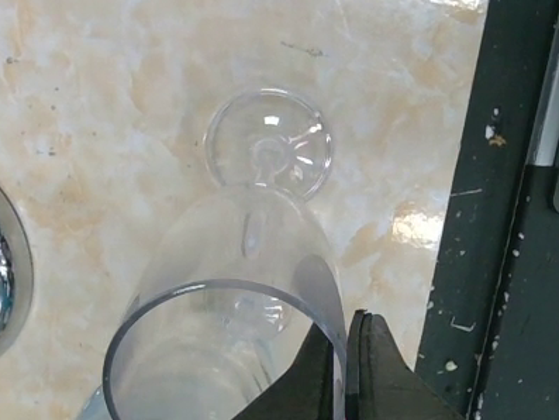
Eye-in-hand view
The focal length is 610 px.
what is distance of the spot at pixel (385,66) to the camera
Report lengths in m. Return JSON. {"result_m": 0.323}
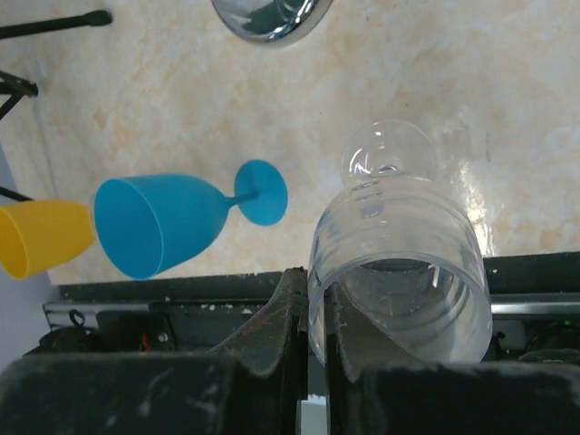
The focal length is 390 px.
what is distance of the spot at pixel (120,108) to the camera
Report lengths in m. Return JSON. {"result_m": 0.551}
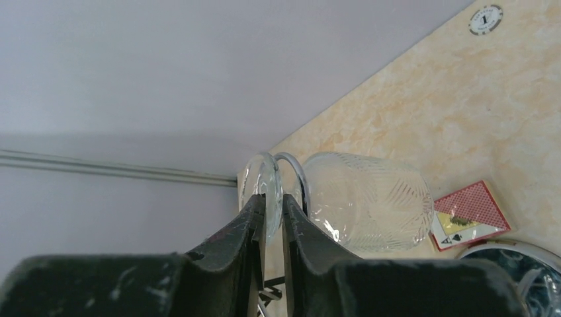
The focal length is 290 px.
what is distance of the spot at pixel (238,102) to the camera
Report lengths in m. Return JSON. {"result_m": 0.599}
